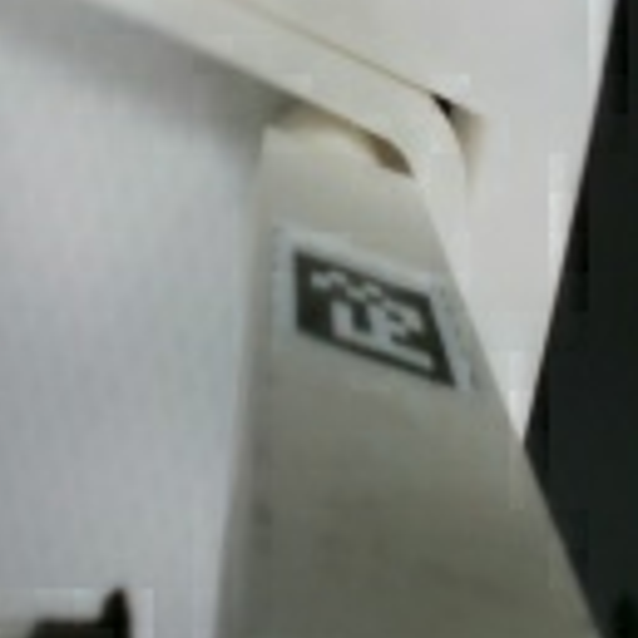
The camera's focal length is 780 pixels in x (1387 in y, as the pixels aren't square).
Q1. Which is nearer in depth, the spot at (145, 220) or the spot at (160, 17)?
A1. spot at (160, 17)

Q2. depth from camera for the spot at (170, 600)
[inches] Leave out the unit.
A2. 7.7

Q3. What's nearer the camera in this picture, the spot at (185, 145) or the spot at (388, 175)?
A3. spot at (388, 175)

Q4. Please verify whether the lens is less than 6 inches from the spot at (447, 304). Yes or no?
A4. Yes.

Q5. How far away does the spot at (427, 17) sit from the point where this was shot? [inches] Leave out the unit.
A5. 5.8

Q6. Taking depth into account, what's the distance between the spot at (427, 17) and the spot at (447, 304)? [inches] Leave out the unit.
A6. 1.9

